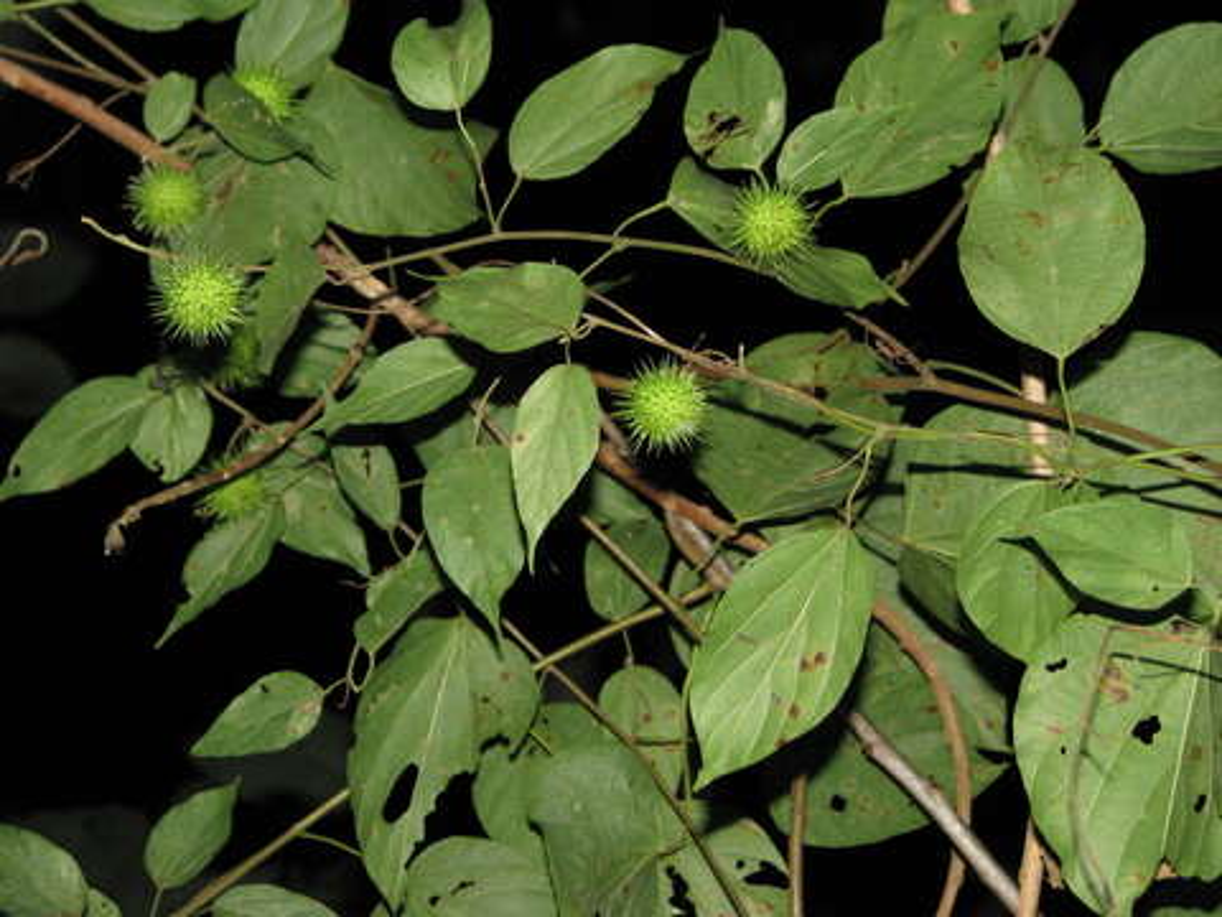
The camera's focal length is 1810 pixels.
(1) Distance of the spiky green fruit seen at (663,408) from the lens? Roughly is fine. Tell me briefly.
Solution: About 46 cm from the camera.
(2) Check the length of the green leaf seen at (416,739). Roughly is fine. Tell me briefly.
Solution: Maybe 8 cm.
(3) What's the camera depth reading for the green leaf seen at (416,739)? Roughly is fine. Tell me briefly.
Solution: Looks like 52 cm.
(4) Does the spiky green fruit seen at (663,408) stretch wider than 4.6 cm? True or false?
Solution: false
